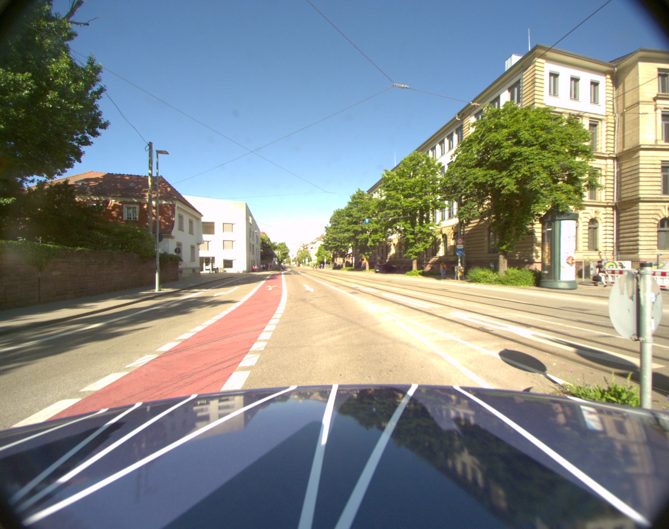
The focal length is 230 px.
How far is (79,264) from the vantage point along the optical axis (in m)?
11.5

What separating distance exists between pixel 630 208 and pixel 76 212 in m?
42.3

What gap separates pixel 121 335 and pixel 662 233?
37.8 m

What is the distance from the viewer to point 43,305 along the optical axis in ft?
32.0

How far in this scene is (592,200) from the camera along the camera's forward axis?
73.7 feet

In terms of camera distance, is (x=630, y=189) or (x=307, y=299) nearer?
(x=307, y=299)

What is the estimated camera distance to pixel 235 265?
150ft

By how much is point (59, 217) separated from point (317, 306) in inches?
639

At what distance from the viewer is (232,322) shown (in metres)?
7.24

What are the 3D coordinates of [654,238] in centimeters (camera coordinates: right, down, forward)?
(2753, -252, 2030)

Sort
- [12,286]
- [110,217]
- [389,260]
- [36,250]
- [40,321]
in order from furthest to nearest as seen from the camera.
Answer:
1. [389,260]
2. [110,217]
3. [36,250]
4. [12,286]
5. [40,321]

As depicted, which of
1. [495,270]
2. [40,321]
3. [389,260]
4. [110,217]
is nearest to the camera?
[40,321]

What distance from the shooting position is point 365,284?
708 inches

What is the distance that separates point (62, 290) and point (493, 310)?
17.9 meters

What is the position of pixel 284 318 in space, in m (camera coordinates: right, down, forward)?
(-1.67, 1.66, 7.64)

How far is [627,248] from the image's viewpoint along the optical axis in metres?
21.0

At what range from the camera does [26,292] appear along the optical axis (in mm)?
9124

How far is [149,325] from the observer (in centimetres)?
728

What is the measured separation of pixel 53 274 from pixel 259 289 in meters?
9.39

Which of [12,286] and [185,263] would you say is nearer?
[12,286]

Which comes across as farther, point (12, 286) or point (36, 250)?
point (36, 250)

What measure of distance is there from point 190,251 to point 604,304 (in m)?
33.6

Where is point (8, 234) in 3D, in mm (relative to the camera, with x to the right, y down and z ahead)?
(-15677, -1569, 11250)
